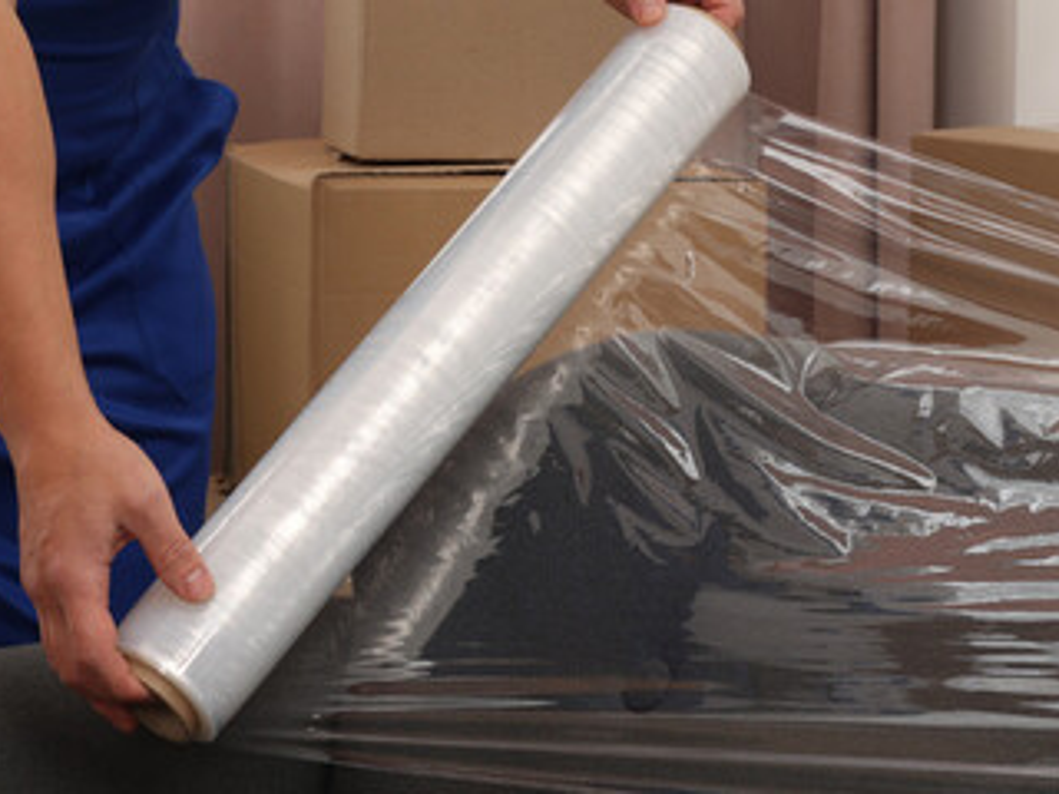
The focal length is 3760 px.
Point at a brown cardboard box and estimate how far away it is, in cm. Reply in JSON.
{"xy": [388, 239], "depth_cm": 465.6}
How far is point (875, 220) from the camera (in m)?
3.357
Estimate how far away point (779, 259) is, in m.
3.313
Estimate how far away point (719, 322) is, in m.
3.280
